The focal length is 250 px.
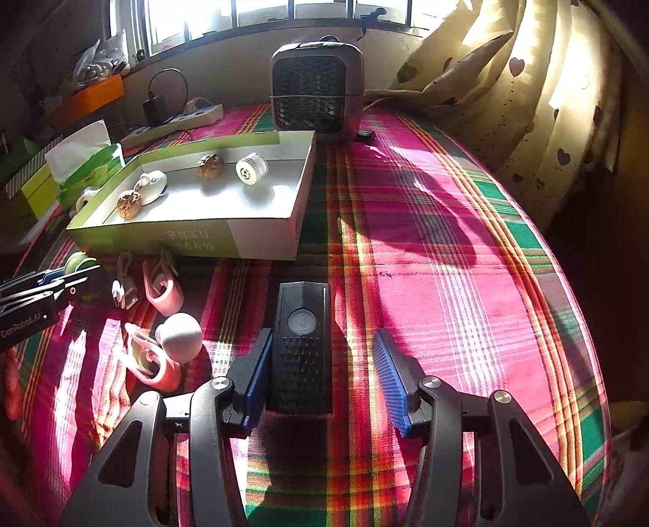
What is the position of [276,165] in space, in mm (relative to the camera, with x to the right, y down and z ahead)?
(-47, -110, 239)

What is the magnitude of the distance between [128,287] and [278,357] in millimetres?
126

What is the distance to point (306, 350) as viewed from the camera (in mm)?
101

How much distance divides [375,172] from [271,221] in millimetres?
149

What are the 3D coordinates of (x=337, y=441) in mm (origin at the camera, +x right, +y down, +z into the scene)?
(7, 76, 94)

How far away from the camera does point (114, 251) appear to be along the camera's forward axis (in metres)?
0.163

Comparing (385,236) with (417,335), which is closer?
(417,335)

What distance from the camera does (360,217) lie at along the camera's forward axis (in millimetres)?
187

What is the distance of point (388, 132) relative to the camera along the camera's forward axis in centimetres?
32.1

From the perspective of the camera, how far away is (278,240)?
0.146 m

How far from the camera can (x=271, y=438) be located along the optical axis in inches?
3.72

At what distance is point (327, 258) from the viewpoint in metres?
0.162

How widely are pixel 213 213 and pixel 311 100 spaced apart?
17.0 cm

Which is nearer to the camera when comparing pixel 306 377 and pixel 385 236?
pixel 306 377

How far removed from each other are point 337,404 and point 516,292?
146 millimetres

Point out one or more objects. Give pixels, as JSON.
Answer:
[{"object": "cream heart-print curtain", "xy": [527, 101]}]

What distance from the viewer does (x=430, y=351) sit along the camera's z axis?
0.119m

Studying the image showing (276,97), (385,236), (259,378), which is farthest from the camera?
(276,97)
